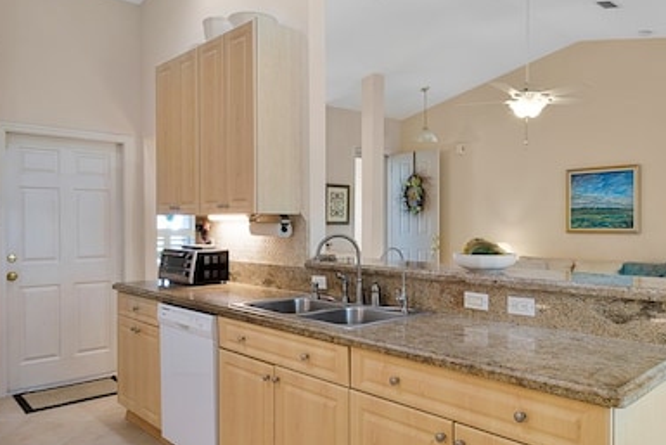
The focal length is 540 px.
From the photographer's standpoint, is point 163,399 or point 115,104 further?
point 115,104

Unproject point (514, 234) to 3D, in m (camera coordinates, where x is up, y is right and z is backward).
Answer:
(-0.17, 2.39, -7.16)

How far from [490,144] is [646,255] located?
237 cm

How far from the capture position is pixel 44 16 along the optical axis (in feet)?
14.1

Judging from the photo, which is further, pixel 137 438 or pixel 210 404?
pixel 137 438

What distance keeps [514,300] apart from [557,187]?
5088 mm

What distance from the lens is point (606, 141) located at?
6374 millimetres

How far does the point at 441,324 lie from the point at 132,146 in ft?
11.8

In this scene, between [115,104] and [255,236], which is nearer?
[255,236]

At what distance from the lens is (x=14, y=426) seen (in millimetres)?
3526

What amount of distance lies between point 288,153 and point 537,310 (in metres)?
1.78

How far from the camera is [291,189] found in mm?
3302

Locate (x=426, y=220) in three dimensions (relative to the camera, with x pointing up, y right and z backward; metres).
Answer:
(0.02, 1.36, -7.92)

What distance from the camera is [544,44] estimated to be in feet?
21.2

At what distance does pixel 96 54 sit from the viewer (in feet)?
15.1

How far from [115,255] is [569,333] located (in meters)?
3.88

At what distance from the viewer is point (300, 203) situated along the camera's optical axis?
132 inches

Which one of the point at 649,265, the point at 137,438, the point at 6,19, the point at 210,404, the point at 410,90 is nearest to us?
the point at 210,404

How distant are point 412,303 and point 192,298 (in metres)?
1.20

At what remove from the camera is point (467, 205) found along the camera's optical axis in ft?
25.0

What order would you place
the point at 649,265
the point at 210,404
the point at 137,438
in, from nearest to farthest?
the point at 210,404 → the point at 137,438 → the point at 649,265

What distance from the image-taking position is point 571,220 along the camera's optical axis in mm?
6585

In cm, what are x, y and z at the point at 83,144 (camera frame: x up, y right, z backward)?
(64, -208, -457)
